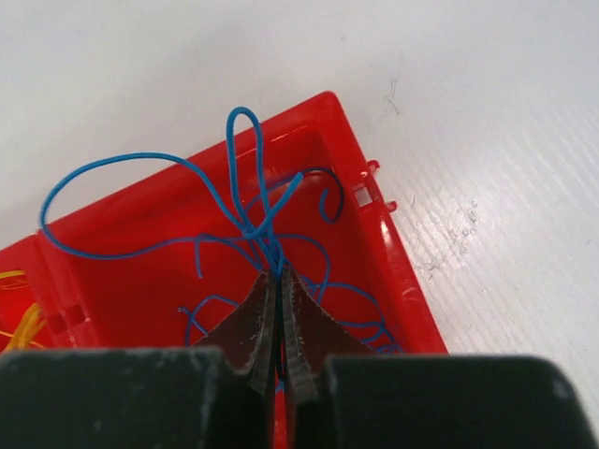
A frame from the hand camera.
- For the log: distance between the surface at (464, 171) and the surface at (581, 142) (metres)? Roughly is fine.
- 0.05 metres
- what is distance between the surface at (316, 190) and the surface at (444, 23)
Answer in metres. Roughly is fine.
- 0.10 metres
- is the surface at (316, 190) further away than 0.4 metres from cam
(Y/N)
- N
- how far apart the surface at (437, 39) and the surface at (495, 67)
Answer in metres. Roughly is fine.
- 0.03 metres
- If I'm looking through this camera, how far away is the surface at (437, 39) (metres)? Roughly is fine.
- 0.20 metres
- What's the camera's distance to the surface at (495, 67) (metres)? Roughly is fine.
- 0.19 metres
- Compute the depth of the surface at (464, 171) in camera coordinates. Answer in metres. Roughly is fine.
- 0.20 metres
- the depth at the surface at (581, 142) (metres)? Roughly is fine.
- 0.19 metres
